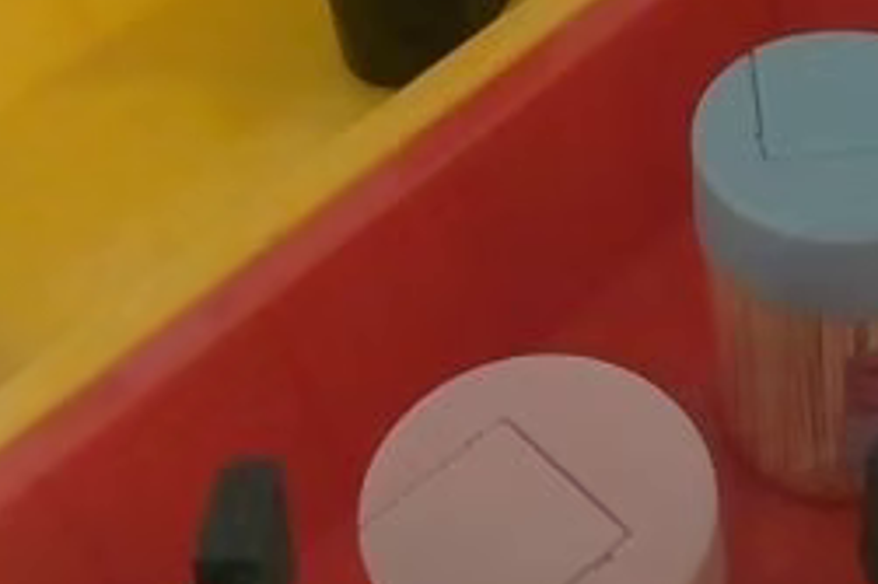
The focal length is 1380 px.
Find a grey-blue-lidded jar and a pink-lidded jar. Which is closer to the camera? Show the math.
Grey-blue-lidded jar: at (841, 145), depth ≈ 22.2 cm
Pink-lidded jar: at (547, 571), depth ≈ 17.7 cm
Compare the depths: 17.7 < 22.2
Closer: pink-lidded jar
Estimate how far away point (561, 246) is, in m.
0.29
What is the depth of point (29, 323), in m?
0.34
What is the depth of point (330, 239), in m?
0.24
